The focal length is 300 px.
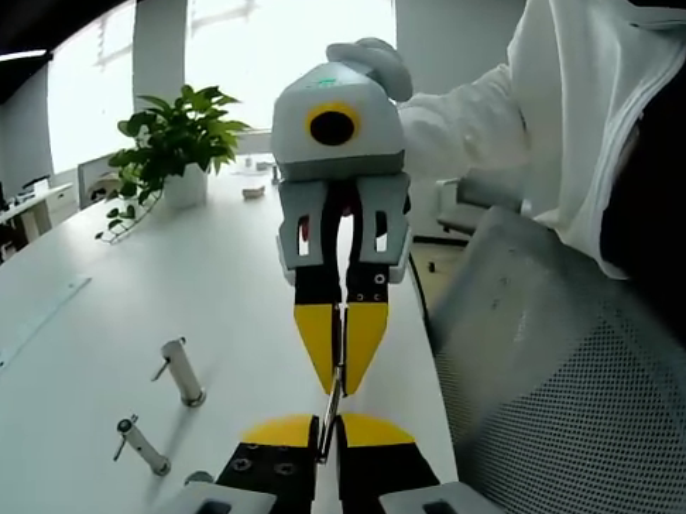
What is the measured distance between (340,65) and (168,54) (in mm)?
2936

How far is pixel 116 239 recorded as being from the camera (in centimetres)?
58.3

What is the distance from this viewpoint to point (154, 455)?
149mm

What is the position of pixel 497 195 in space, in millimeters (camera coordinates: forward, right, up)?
(1894, 1097, 453)

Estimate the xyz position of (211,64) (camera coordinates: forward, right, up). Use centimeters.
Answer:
(201.3, -109.0, 170.9)

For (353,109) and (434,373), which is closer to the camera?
(353,109)

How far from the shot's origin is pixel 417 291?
419mm

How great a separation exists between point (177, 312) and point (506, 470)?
1.337ft

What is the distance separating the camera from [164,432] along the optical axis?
19.1cm

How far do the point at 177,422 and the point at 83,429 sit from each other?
108 mm

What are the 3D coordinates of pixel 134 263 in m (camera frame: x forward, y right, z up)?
(0.470, -0.395, -0.003)

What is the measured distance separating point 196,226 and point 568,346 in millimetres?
708

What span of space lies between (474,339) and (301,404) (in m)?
0.182

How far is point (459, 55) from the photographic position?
1.885 m

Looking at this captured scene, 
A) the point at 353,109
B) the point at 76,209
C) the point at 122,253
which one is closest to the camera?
the point at 353,109

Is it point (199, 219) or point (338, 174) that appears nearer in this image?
point (338, 174)

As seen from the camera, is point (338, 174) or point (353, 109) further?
point (338, 174)

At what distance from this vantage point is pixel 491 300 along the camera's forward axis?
274 mm

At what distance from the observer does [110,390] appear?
216 millimetres

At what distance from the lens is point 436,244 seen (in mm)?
2427

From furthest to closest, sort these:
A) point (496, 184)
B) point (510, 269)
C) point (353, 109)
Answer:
point (496, 184) → point (510, 269) → point (353, 109)

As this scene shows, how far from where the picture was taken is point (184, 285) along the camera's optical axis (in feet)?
1.329

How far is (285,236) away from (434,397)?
0.201 meters
